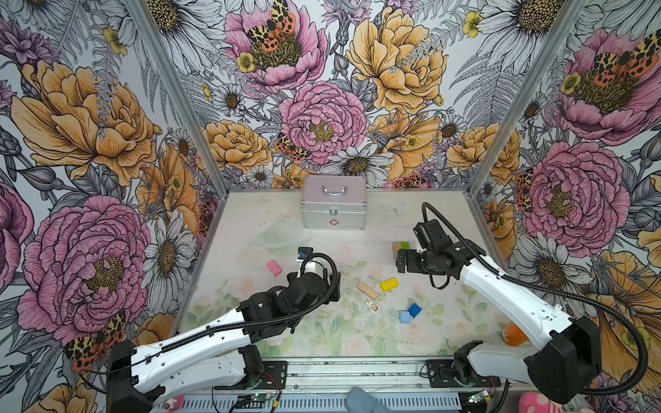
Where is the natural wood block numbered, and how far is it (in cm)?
(369, 291), 91.3 cm
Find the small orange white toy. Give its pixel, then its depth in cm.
(374, 307), 87.0 cm
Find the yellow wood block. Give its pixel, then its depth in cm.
(391, 284), 93.6 cm
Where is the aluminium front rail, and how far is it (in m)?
(403, 384), 0.748 m
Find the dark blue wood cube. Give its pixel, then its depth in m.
(414, 309), 0.860 m
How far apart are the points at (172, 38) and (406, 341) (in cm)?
117.6
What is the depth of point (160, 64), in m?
0.82
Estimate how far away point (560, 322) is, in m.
0.43
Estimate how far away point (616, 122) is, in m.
0.63
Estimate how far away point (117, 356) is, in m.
0.43
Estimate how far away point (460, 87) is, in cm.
91.4
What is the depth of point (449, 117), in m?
1.00
